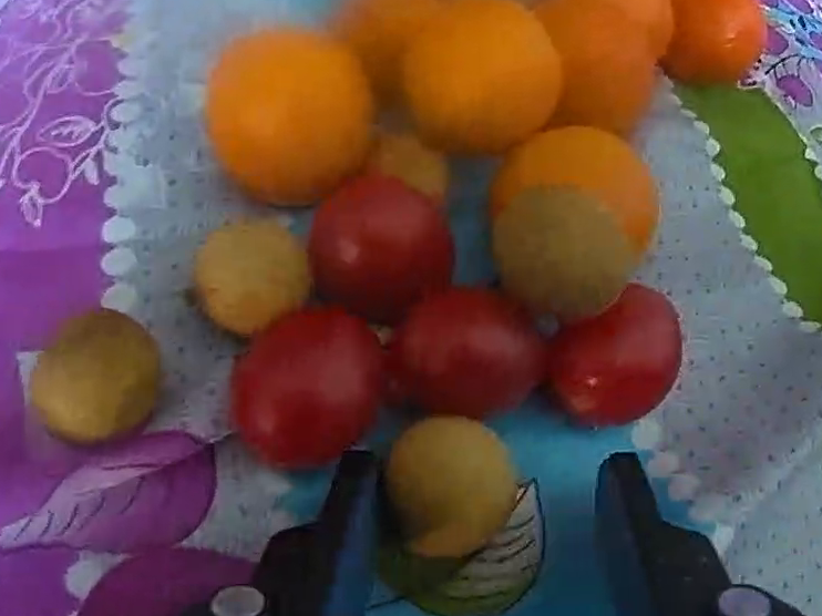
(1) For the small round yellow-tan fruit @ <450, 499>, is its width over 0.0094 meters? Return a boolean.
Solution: true
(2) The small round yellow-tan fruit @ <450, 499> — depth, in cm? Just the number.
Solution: 10.9
